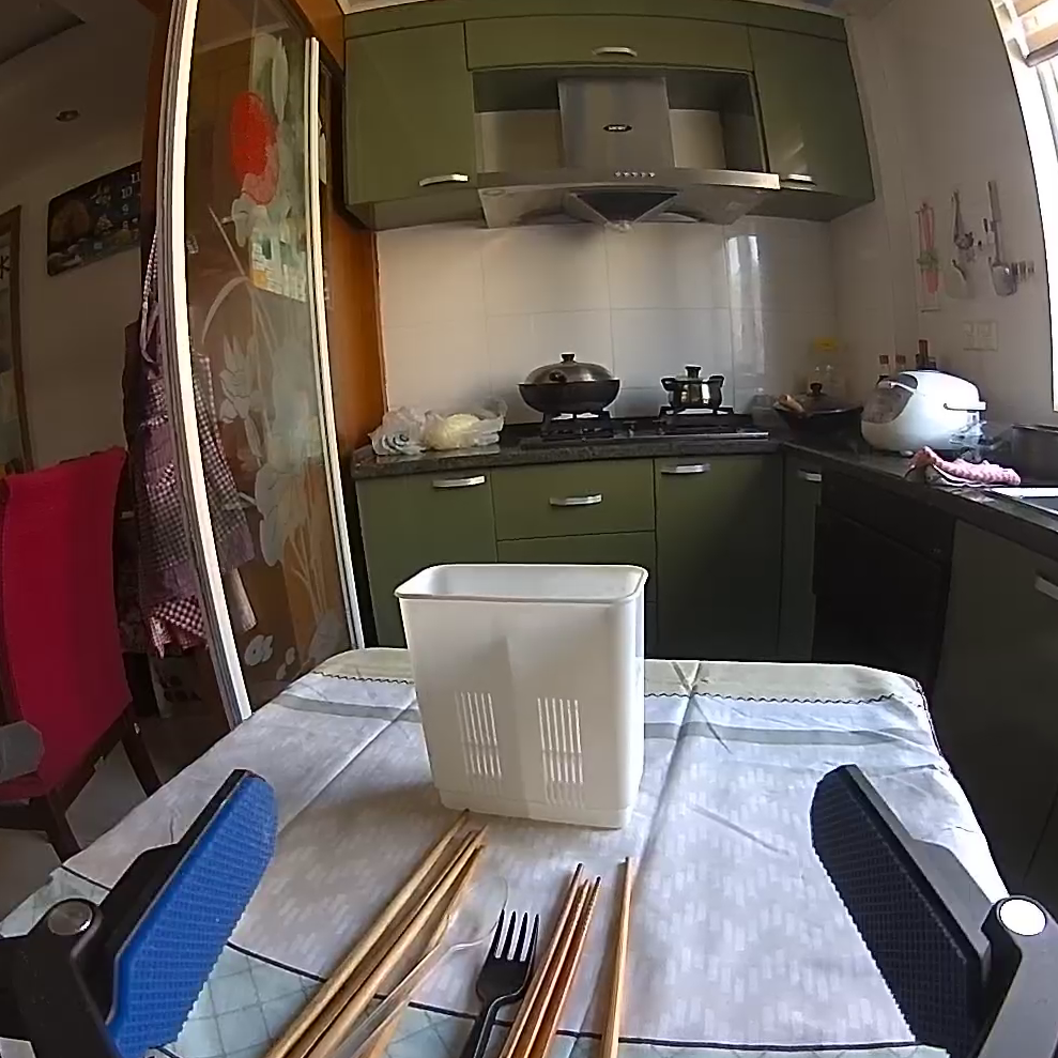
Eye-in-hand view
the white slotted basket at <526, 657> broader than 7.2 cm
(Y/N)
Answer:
Y.
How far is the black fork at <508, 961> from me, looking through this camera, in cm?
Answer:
About 30.0 cm.
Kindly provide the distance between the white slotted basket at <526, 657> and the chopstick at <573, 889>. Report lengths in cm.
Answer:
About 13.6 cm.
